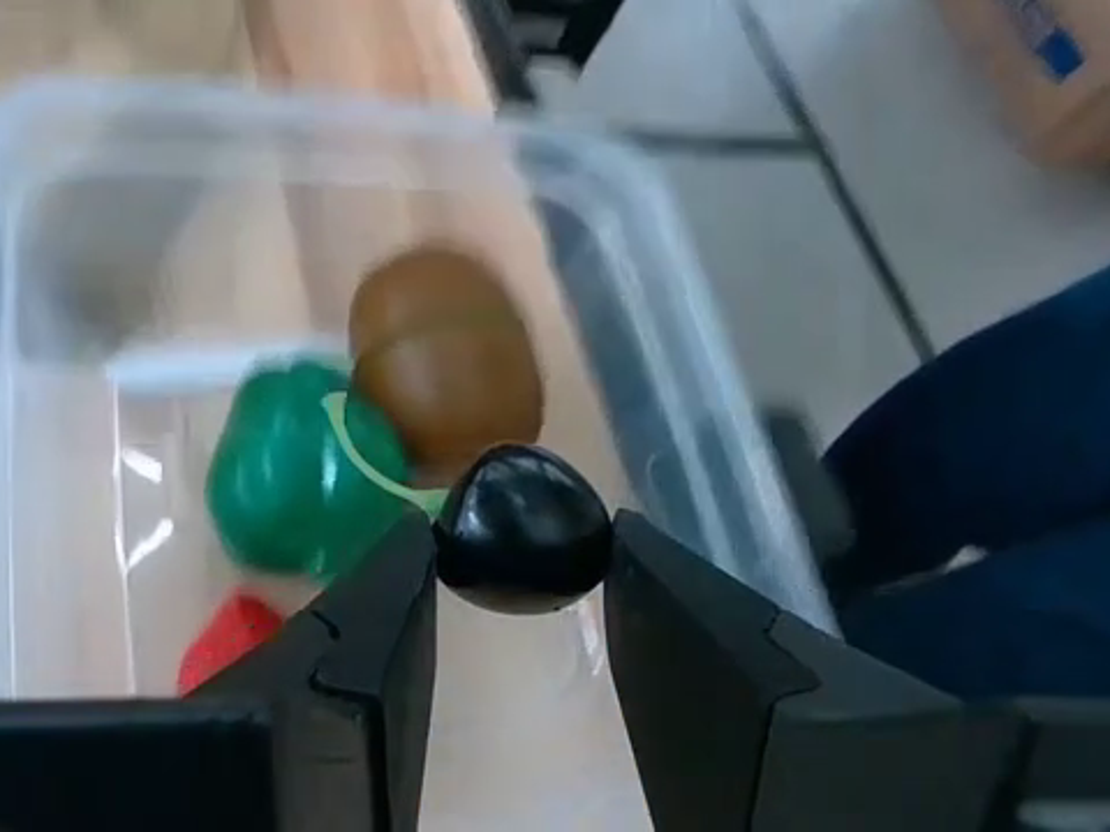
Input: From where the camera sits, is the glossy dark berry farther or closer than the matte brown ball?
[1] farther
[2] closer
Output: 2
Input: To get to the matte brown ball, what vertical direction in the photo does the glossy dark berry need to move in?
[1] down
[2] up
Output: 2
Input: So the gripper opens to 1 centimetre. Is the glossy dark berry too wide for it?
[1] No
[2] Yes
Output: 2
